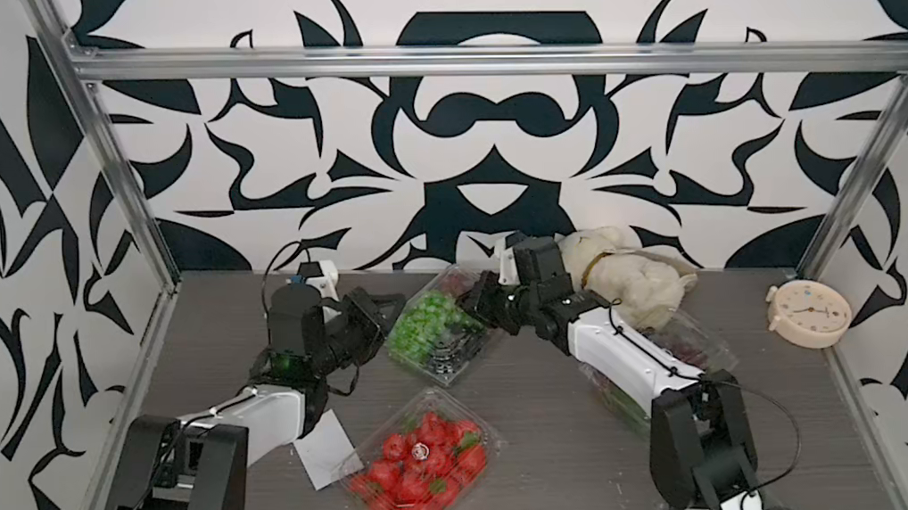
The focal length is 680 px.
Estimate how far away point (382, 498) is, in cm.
92.2
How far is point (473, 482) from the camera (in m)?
0.92
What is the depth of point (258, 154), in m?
1.08
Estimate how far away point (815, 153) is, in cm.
109.3
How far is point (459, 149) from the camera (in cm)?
107.7
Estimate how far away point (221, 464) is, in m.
0.52
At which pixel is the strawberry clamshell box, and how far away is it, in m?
(437, 454), 0.914 m
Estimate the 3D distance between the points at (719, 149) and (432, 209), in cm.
47.7
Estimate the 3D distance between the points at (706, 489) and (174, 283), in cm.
99.6
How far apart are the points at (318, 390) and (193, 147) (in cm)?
54.2
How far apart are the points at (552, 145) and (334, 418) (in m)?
0.55
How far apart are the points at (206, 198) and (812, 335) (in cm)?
104.3
